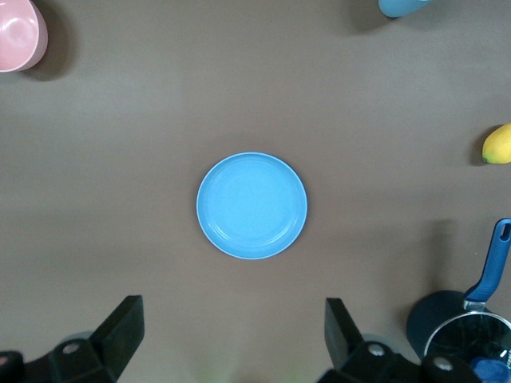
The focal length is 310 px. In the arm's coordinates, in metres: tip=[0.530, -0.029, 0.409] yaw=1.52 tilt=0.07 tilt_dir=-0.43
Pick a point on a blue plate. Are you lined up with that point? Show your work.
Blue plate: at (251, 197)
Going straight down, the gripper lands at: (255, 185)
Gap right in the image ≈ -0.008 m
Gap up in the image ≈ -0.022 m
Image right, in the arm's axes = (cos(yaw), sin(yaw)) = (cos(1.52), sin(1.52)) = (0.051, 0.999)
Image up, in the arm's axes = (-sin(yaw), cos(yaw)) = (-0.999, 0.051)
Move = gap right × image right + gap up × image up = -0.008 × (0.051, 0.999) + (-0.022) × (-0.999, 0.051) = (0.022, -0.009) m
Goal = tip + move = (0.530, -0.029) + (0.022, -0.009) = (0.552, -0.038) m
Length of the move = √(0.022² + (-0.009)²) = 0.024 m
Lined up (within 0.02 m)? 0.024 ≥ 0.02, so no
